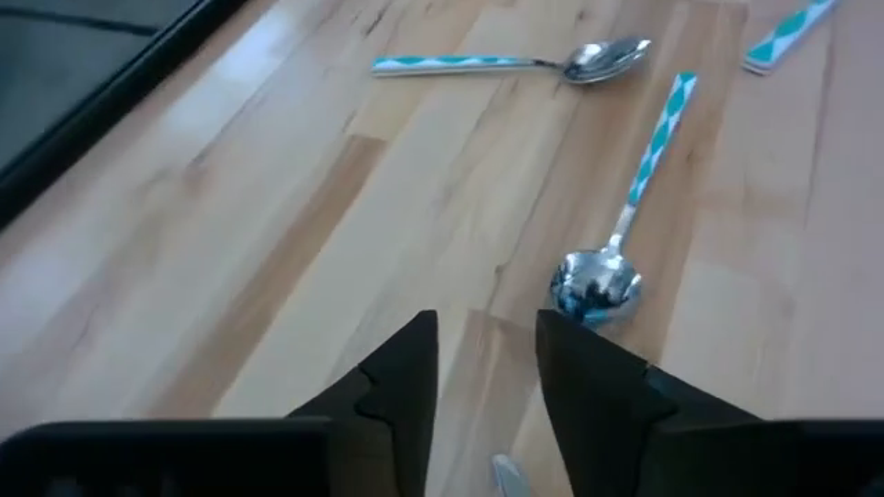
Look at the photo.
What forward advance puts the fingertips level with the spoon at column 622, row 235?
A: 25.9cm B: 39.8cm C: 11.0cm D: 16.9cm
C
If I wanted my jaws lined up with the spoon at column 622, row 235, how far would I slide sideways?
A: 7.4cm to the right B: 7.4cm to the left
A
